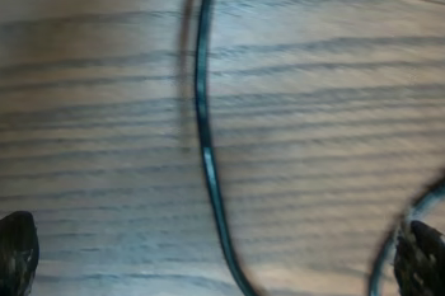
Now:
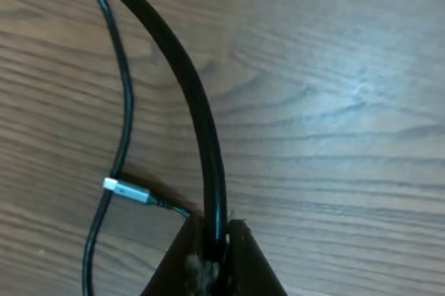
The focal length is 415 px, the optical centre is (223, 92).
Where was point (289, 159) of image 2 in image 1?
out of view
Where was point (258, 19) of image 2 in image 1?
out of view
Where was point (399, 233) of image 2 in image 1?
[99, 139]
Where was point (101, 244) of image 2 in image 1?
out of view
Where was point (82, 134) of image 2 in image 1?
out of view
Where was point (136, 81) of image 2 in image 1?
out of view
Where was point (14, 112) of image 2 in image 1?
out of view
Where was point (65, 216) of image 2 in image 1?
out of view
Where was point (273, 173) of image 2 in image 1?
out of view
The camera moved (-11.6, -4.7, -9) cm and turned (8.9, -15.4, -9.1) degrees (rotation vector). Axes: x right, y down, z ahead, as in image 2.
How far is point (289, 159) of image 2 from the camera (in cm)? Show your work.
In image 1: out of view, so can't triangulate
Depth by eye ≈ 25.3 cm
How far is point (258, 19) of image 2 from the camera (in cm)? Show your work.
In image 1: out of view, so can't triangulate
Depth by eye ≈ 25.2 cm
